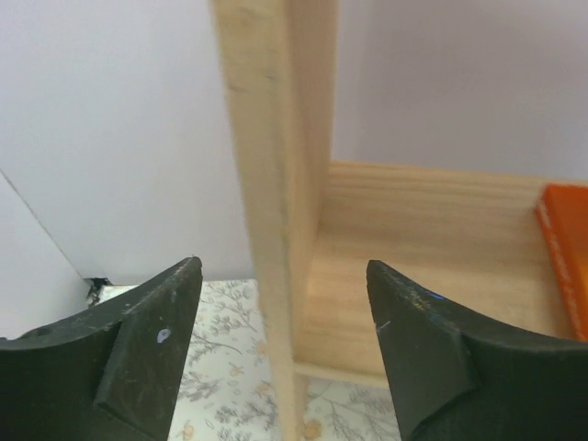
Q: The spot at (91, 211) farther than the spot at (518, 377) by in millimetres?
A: 378 mm
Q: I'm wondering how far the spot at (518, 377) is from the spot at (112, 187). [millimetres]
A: 426 mm
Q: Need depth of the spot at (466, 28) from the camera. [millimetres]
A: 291 mm
